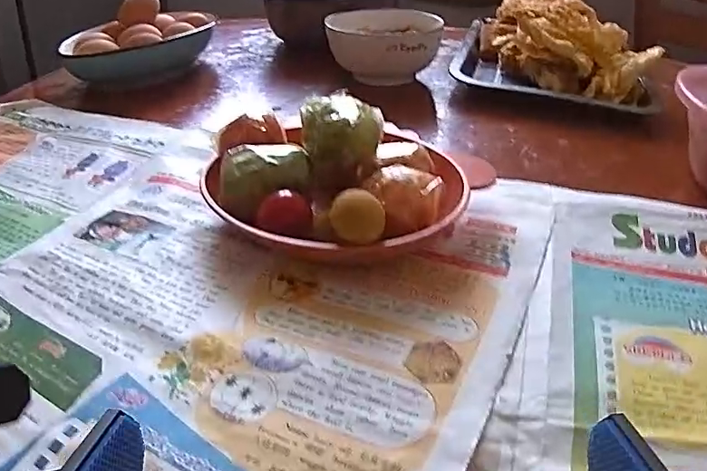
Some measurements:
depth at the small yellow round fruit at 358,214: 25.7cm
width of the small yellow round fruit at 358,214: 2.7cm
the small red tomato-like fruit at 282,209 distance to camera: 27.7cm
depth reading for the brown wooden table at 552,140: 41.9cm
